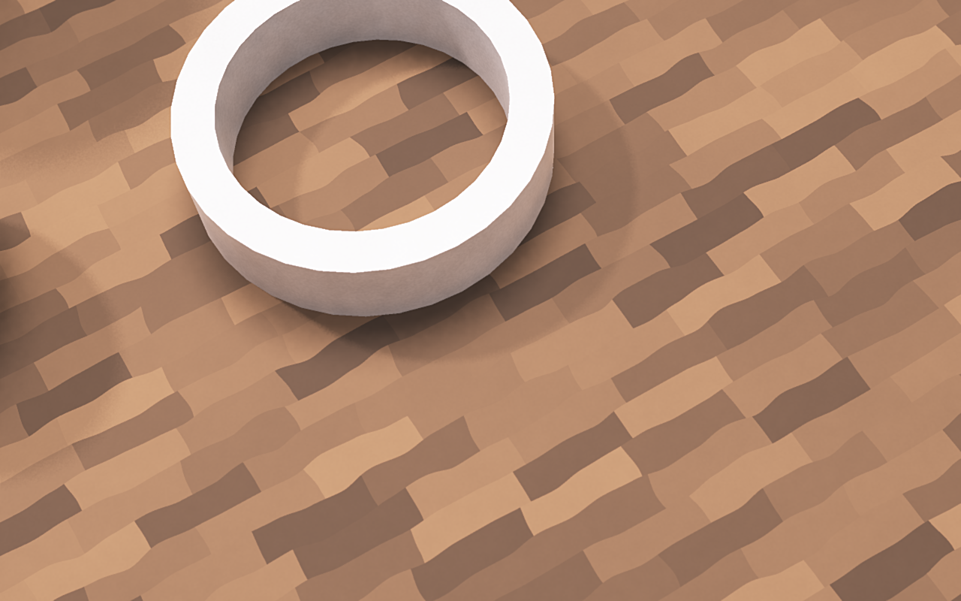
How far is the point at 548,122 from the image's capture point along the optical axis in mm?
363

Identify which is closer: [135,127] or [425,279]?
[425,279]

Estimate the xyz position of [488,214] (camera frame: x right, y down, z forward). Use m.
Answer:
(0.002, -0.021, 0.352)

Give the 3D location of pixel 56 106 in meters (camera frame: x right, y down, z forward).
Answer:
(-0.118, -0.054, 0.402)

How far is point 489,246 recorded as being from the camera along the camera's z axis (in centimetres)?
36.0

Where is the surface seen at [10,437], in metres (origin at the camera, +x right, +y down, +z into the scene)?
(-0.116, 0.034, 0.357)

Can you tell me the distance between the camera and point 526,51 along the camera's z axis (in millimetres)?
373

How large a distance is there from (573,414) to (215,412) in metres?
0.089

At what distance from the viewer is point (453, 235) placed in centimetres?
35.0

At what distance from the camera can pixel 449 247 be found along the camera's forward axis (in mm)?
348

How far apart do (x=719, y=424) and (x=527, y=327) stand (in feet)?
0.176

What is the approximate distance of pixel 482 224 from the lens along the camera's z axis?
1.151 ft

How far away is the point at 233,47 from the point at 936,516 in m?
0.211

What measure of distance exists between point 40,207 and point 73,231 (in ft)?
0.041

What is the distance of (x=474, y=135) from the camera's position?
39.1 cm

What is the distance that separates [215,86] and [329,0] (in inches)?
1.62

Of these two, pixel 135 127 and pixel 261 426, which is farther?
pixel 135 127

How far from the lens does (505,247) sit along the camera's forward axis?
368mm

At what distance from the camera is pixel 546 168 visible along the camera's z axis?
0.370 m

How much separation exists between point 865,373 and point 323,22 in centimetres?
17.2
